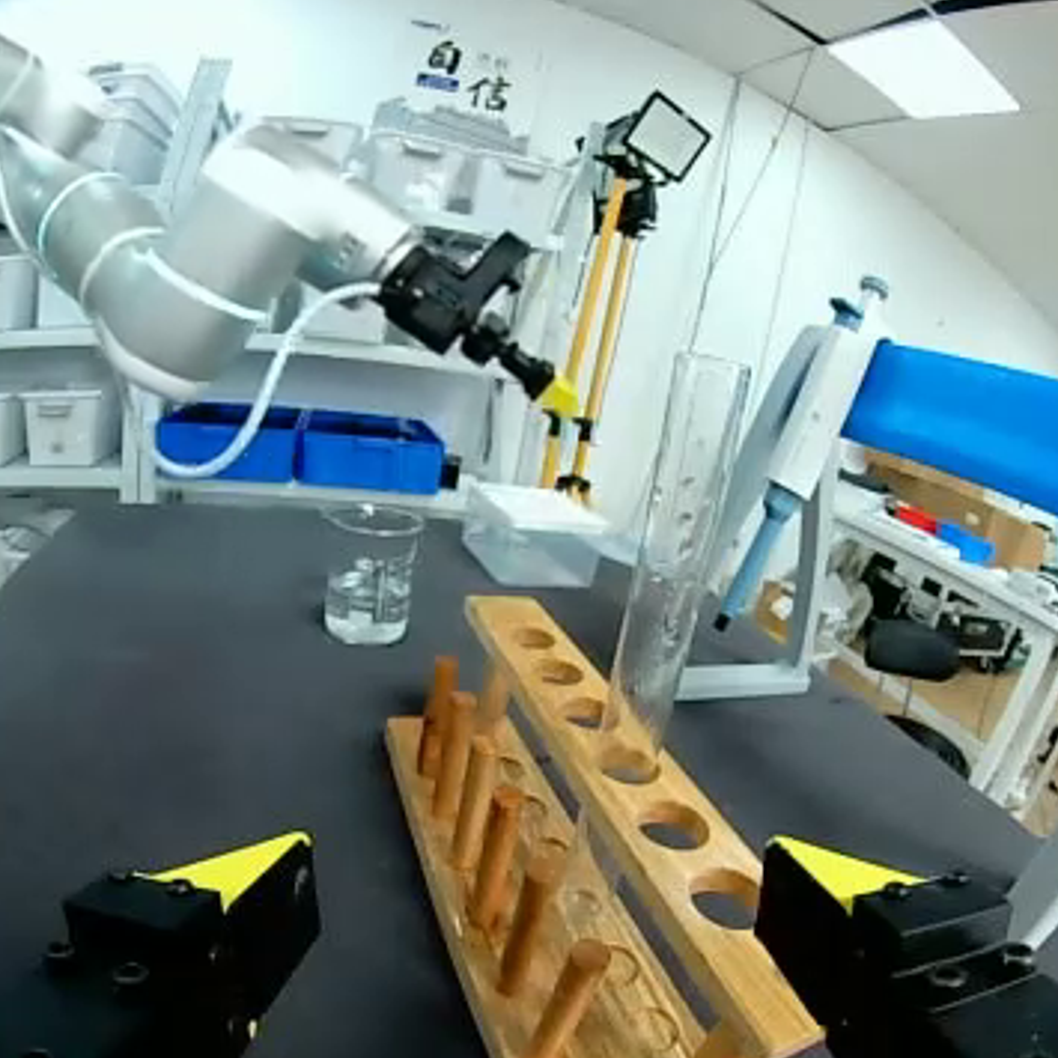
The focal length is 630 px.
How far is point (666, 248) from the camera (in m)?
2.264
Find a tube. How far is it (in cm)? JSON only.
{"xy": [704, 388], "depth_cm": 14.3}
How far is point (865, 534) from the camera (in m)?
1.856
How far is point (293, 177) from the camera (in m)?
0.328
